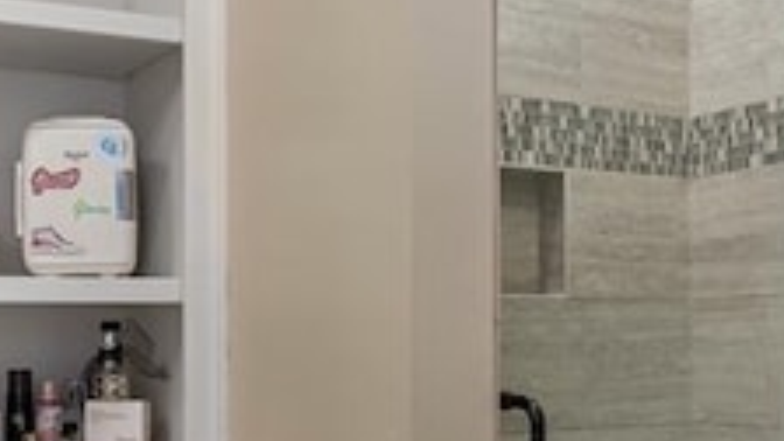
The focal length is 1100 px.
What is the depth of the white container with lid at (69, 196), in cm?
178.9
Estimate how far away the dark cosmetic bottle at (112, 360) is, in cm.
188.4
